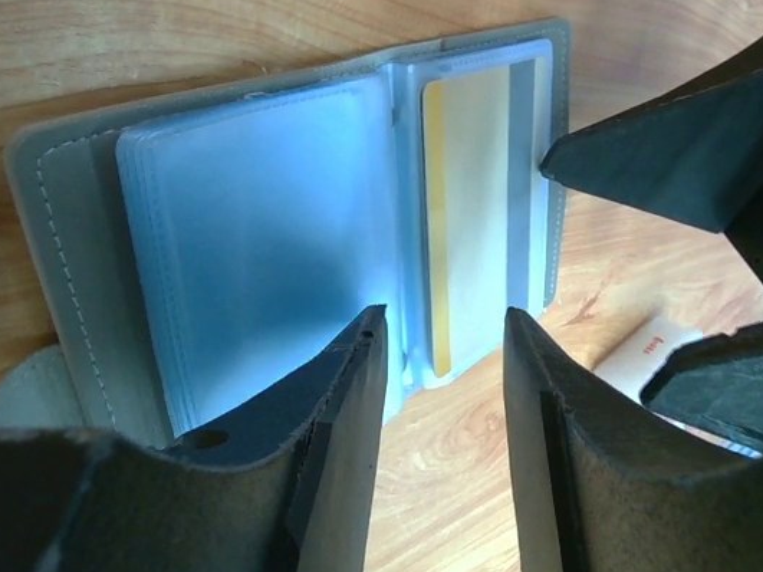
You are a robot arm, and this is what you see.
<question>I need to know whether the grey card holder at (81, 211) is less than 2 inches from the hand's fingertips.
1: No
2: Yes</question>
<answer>1: No</answer>
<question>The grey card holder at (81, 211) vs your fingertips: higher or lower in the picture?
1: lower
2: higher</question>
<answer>2: higher</answer>
